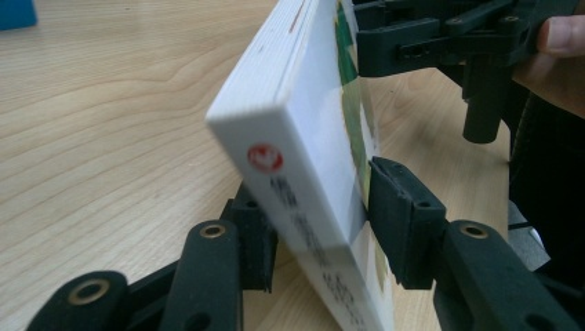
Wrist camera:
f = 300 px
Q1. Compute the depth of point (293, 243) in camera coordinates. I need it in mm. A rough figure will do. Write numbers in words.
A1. seventy-nine millimetres

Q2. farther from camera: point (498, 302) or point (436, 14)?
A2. point (436, 14)

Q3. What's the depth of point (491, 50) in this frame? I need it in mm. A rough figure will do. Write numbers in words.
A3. one hundred forty-three millimetres

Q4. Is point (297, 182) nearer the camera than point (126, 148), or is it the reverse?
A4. point (297, 182)

